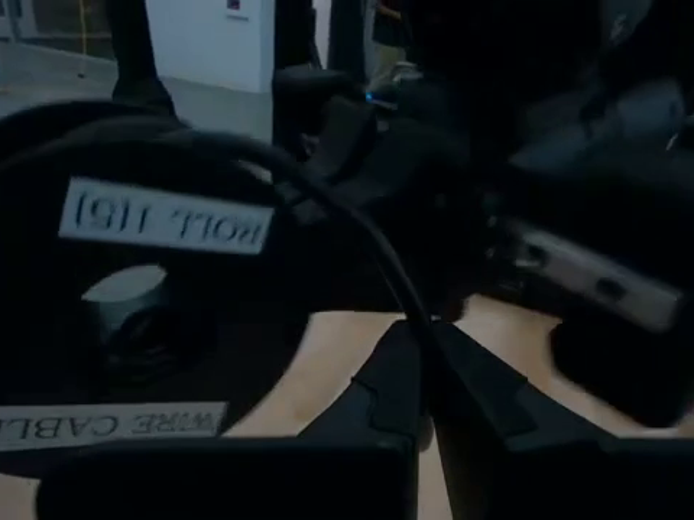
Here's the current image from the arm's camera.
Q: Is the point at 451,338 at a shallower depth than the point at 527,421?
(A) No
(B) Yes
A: A
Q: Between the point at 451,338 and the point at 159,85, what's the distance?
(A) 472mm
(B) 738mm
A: B
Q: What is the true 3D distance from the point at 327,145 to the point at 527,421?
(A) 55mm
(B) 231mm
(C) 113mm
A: C
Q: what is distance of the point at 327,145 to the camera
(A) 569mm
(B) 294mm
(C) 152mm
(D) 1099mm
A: C
